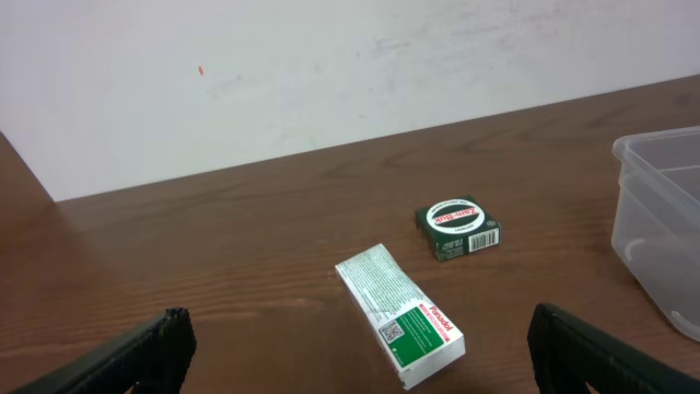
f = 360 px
If someone accidentally deleted half the image and the green Zam-Buk box at (461, 229) survived, which half went, left or right?
left
If the green Zam-Buk box at (461, 229) were slid sideways to the farther side edge of the photo, which edge would it reach, right or left?
left
